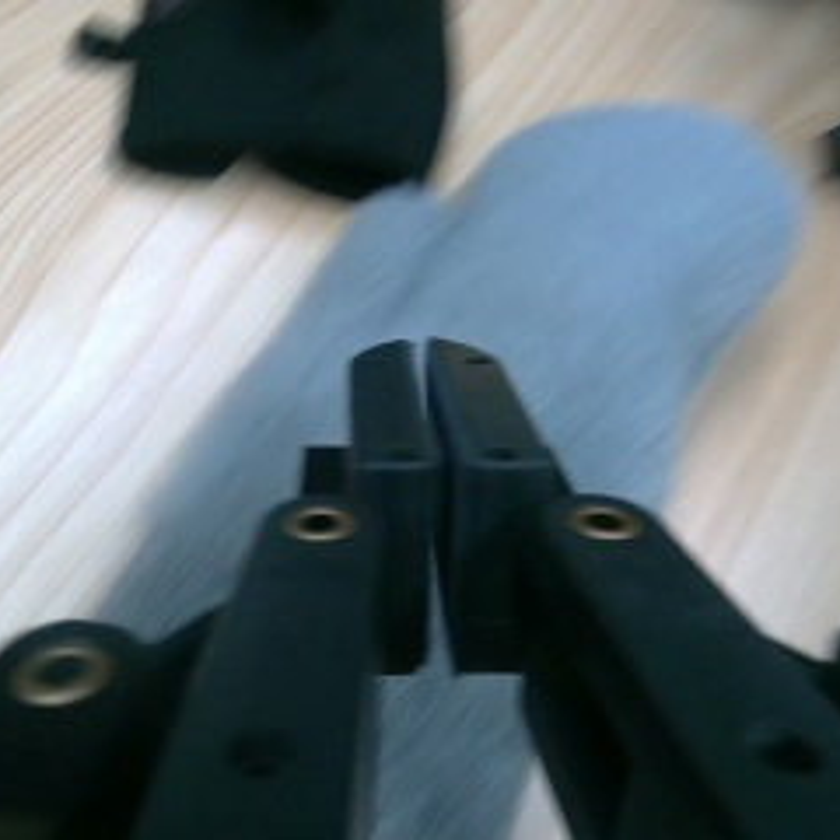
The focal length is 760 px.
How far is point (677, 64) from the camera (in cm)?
25.8
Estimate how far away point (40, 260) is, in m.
0.19
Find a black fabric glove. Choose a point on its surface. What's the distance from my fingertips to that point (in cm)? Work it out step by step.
Where the fingertips would meet: pixel (435, 433), depth ≈ 11.2 cm
Black fabric glove: pixel (302, 82), depth ≈ 20.2 cm
Ahead = object depth − fingertip depth = 20.2 − 11.2 = 9.0 cm
Right of the fingertips ≈ -2.7 cm
Down from the fingertips ≈ -9.2 cm
Distance = √(ahead² + right² + down²) = √(9.0² + (-2.7)² + (-9.2)²) = 13.2 cm
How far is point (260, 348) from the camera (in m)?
0.19
